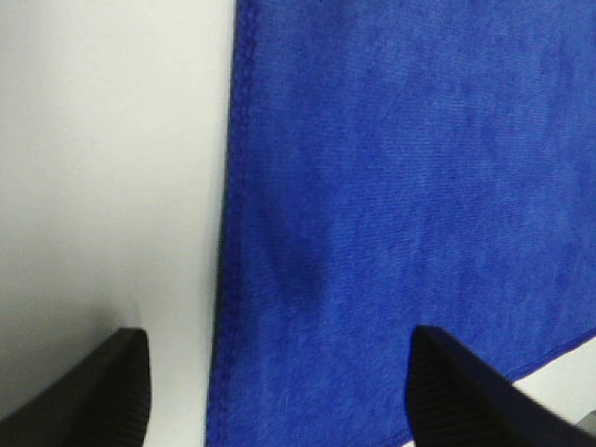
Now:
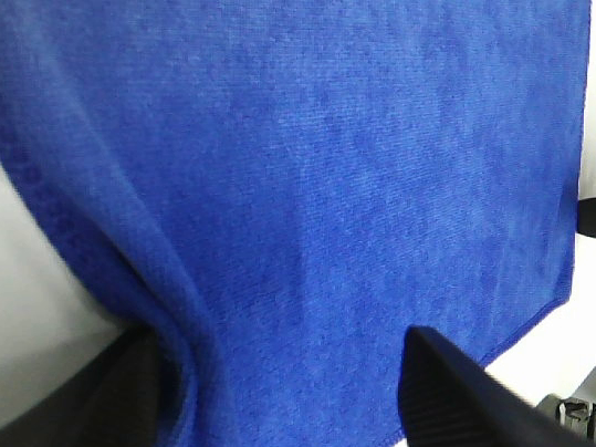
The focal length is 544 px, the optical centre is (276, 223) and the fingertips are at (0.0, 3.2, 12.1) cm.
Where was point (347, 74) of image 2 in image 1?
[485, 75]
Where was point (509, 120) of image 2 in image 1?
out of view
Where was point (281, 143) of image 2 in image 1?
[432, 121]
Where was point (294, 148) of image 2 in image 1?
[440, 127]
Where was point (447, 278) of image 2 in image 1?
[531, 270]
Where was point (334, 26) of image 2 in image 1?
[482, 34]
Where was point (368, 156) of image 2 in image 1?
[489, 146]
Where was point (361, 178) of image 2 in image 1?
[481, 164]
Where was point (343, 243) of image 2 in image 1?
[460, 216]
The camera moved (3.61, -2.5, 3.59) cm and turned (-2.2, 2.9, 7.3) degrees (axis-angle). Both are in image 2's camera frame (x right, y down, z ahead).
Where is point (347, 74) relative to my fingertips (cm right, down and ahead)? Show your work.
In image 1: (485, 75)
Lens distortion: small
Corrected for the turn = (485, 75) rotated by (2.2, -2.9, -7.3) degrees = (435, 31)
Disparity in x = 435 − 347 = 88 px
Pixels from centre = 435 − 276 = 159 px
Depth = (focal length × move right − pixels from centre × move ahead) / disparity = (544 × 3.61 − 159 × 3.59) / 88 = (1963.84 − 570.81) / 88 = 1393.03 / 88 = 15.8 cm
Right of the camera = (x − centre x) × depth / focal length = (347 − 276) × 15.8 / 544 = 2.1 cm
Down from the camera = (y − centre y) × depth / focal length = (74 − 223) × 15.8 / 544 = -4.3 cm
Offset = (right, down, depth) − fingertips = (2.1, -4.3, 15.8) − (0.0, 3.2, 12.1) = (2.1, -7.5, 3.7) cm
Would the fingertips close on that exact spot? no
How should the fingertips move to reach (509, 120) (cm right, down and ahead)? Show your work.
In image 1: out of view, so can't triangulate
Estimated depth ≈ 24.7 cm
Right of the camera ≈ 10.4 cm
Down from the camera ≈ -4.7 cm
Offset = (right, down, depth) − fingertips = (10.4, -4.7, 24.7) − (0.0, 3.2, 12.1) = (10.4, -7.9, 12.6) cm
Would the fingertips close on that exact spot? no
